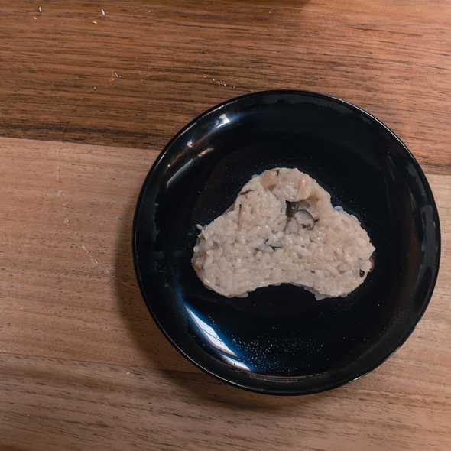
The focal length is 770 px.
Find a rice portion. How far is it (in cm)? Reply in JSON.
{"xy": [283, 240], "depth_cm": 37.9}
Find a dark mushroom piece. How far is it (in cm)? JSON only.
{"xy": [300, 214], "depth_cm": 38.2}
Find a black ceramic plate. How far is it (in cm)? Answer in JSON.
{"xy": [287, 313], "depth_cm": 38.8}
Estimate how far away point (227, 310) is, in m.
0.388
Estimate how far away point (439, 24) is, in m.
0.405
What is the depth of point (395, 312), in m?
0.379
